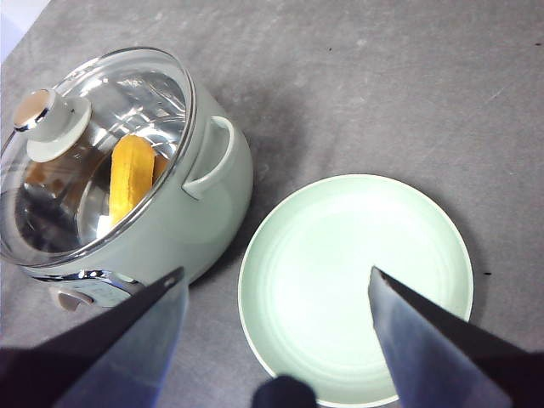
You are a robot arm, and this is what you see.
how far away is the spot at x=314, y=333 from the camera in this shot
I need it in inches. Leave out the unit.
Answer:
13.5
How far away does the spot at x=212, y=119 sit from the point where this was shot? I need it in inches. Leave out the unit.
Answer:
13.7
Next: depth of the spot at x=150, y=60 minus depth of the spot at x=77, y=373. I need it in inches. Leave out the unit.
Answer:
13.2
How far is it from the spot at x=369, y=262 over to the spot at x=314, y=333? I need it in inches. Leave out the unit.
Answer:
3.2
